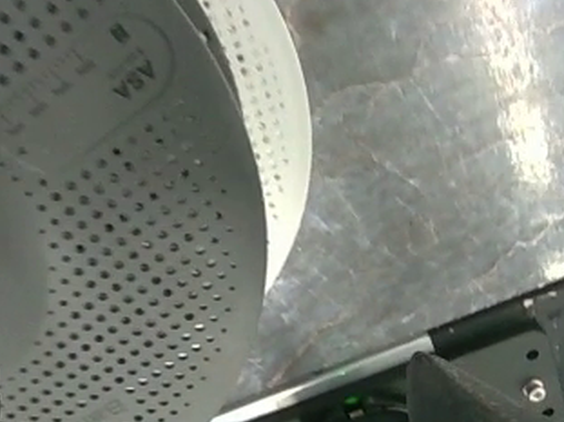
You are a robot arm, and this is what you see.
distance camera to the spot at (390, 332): 35.5 cm
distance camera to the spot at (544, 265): 35.0 cm
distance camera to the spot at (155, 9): 15.3 cm
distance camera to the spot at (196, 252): 17.7 cm
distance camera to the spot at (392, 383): 35.8 cm
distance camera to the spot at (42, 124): 15.9 cm
